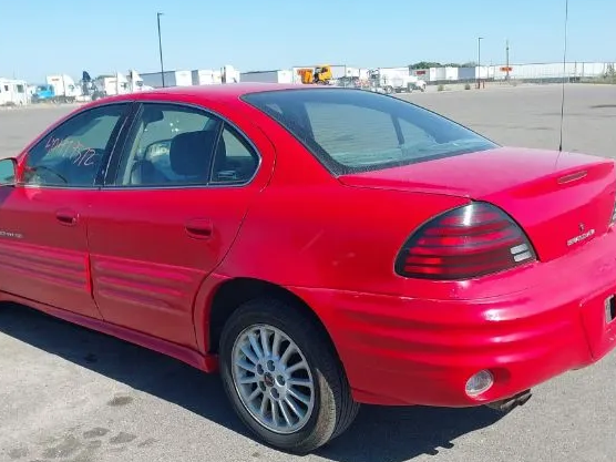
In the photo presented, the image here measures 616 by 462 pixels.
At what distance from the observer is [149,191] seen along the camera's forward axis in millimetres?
3680

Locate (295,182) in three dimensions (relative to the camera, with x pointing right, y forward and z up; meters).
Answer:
(-0.05, 3.13, 0.20)

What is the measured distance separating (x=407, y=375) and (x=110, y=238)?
1.80m

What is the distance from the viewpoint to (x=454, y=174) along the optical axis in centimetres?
304

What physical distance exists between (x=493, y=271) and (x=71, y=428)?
7.07 ft

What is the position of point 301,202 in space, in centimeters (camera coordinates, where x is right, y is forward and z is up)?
(-3, 304, 12)

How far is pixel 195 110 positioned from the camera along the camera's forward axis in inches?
146

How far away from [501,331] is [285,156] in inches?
46.5

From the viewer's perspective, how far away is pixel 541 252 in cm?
286

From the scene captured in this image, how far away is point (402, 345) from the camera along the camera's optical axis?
2.75m

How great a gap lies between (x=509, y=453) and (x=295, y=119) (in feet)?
5.80

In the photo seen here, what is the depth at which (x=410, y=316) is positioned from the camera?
271 centimetres

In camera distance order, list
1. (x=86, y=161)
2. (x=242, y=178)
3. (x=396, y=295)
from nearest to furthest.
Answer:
(x=396, y=295) < (x=242, y=178) < (x=86, y=161)

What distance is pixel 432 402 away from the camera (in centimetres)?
281

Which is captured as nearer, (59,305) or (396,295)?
(396,295)

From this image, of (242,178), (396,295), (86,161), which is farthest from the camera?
(86,161)

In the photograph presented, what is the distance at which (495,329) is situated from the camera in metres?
2.66

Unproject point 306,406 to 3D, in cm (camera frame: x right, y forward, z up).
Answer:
(-1, 321, -76)

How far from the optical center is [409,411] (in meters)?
3.69

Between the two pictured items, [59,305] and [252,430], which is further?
[59,305]

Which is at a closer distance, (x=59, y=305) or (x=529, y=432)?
(x=529, y=432)

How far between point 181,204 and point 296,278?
2.61 ft

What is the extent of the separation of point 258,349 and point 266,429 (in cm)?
38
